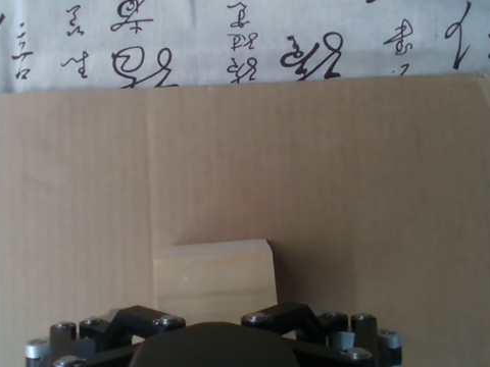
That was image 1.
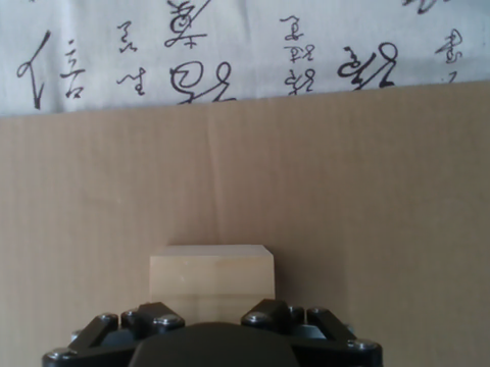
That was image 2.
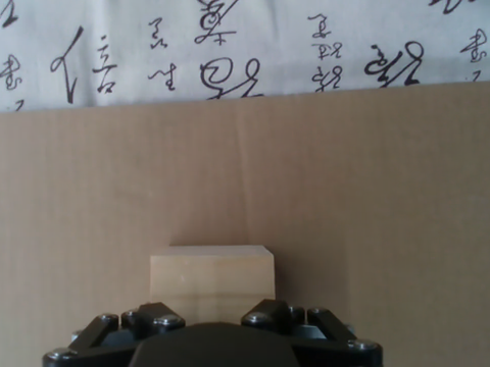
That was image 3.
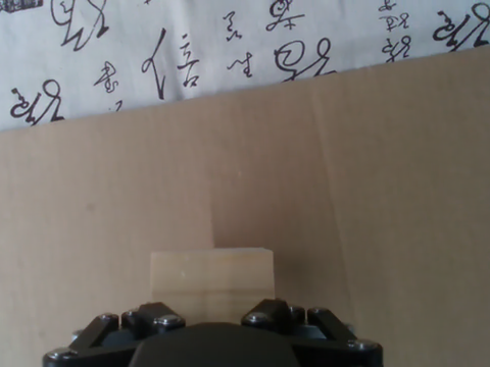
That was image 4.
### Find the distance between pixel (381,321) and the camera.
31.4 cm

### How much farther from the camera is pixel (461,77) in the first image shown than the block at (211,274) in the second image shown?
10.6 cm

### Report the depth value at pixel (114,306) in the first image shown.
28.7 cm

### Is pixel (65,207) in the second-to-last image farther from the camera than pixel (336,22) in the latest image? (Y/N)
N

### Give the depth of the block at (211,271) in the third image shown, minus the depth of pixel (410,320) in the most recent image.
-12.3 cm

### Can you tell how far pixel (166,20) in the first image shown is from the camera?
29.9 cm

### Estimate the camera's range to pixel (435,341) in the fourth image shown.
31.3 cm

